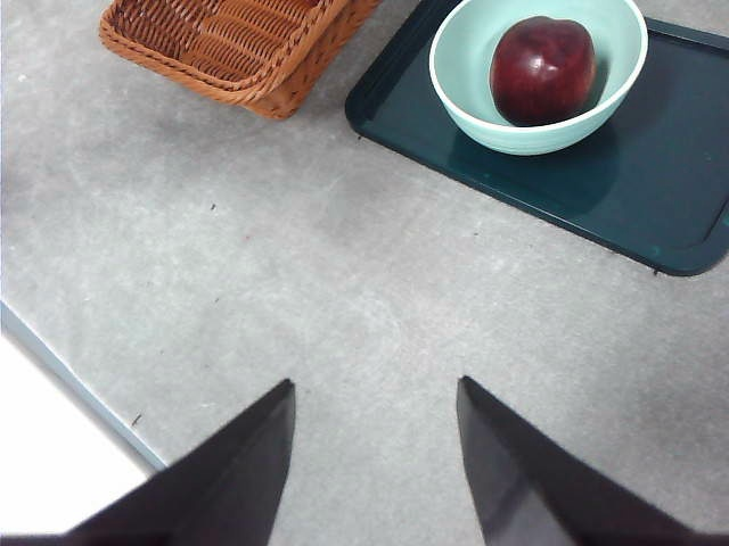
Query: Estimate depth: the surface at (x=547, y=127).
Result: around 27.3cm
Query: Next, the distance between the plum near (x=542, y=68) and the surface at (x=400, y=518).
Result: around 26.1cm
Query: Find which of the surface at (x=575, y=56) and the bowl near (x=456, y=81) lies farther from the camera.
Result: the bowl near (x=456, y=81)
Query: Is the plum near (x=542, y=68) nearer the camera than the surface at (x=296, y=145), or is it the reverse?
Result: the plum near (x=542, y=68)
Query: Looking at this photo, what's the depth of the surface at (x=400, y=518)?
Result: around 27.3cm
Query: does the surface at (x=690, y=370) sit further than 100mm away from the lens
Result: yes
